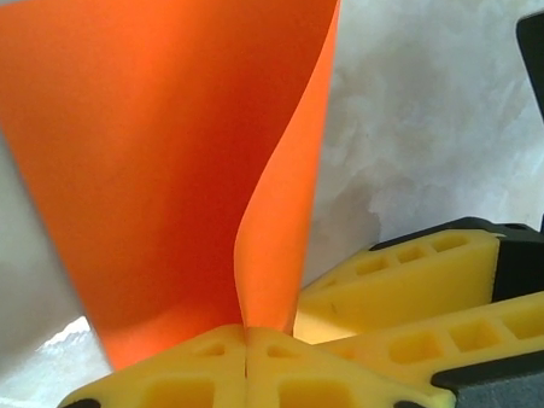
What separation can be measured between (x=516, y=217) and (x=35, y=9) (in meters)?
0.229

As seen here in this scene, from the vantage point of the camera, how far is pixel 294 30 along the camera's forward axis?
106 millimetres

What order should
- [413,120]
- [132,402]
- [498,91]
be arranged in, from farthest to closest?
1. [498,91]
2. [413,120]
3. [132,402]

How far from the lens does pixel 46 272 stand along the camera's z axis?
0.306 ft

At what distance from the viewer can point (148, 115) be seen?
0.097m

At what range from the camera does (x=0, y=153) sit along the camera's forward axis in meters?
0.082

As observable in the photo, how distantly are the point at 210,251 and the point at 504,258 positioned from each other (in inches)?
3.16

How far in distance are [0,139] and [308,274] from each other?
0.093m

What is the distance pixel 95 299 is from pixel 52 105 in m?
0.042

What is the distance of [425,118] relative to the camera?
167 millimetres

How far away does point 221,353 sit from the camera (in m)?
0.081

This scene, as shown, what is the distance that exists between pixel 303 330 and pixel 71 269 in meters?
0.066

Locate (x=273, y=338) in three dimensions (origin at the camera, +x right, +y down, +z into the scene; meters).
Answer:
(0.000, 0.024, 0.085)

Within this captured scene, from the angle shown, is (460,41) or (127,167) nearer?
(127,167)

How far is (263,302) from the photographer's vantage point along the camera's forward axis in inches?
3.91

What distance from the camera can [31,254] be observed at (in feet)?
0.296

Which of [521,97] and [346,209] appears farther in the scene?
[521,97]

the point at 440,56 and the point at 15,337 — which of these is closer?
the point at 15,337

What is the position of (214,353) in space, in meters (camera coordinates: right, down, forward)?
(-0.010, 0.025, 0.081)

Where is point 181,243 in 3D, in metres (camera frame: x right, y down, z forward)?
(-0.021, 0.009, 0.109)

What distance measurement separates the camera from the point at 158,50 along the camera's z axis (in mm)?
95

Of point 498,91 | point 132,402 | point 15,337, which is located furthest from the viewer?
point 498,91

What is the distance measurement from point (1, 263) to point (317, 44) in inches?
3.15
